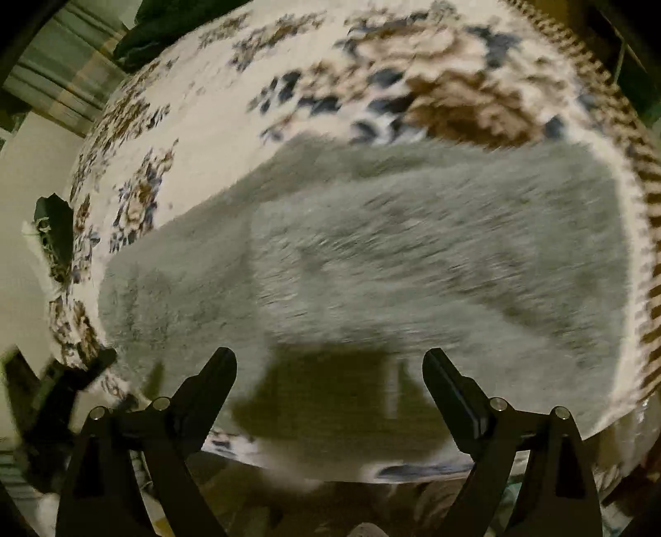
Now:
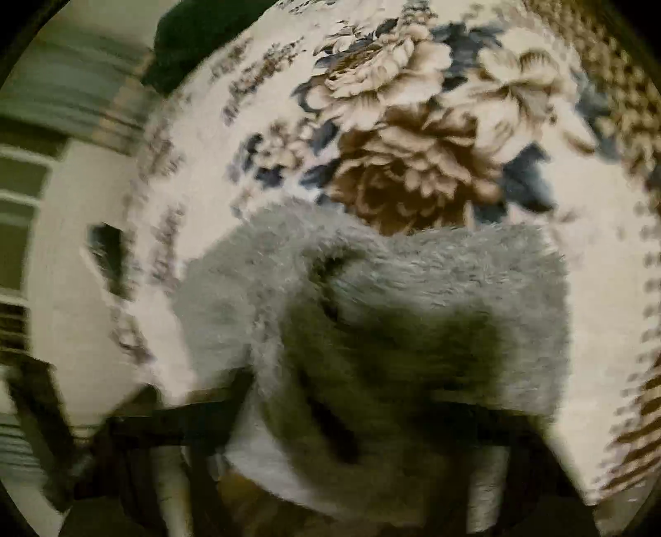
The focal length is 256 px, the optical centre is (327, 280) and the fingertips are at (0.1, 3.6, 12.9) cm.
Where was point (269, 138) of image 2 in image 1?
[311, 77]
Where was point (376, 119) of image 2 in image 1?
[437, 75]
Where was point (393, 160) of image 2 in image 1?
[462, 105]
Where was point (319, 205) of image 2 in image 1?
[395, 127]
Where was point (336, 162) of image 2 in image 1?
[407, 97]
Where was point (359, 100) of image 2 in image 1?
[414, 59]
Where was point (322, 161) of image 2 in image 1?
[390, 95]
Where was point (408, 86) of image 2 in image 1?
[456, 59]
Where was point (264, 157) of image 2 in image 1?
[307, 90]
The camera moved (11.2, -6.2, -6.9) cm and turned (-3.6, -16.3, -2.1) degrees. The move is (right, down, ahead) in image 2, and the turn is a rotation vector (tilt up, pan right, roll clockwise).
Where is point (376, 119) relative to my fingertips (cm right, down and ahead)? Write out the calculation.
Same point in image 1: (437, 75)
Lens distortion: too large to triangulate
Depth ≈ 18.8 cm
Right of the camera ≈ 4.2 cm
Down from the camera ≈ -14.0 cm
Offset = (right, down, depth) − fingertips = (4.2, -14.0, 18.8) − (0.1, 3.6, 12.9) = (4.1, -17.6, 5.9) cm
Is that point where the fingertips would close? no
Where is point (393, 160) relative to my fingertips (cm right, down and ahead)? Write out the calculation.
Same point in image 1: (462, 105)
Lens distortion: too large to triangulate
Depth ≈ 17.8 cm
Right of the camera ≈ 5.1 cm
Down from the camera ≈ -9.3 cm
Offset = (right, down, depth) − fingertips = (5.1, -9.3, 17.8) − (0.1, 3.6, 12.9) = (5.0, -12.9, 4.9) cm
Is that point where the fingertips would close? no
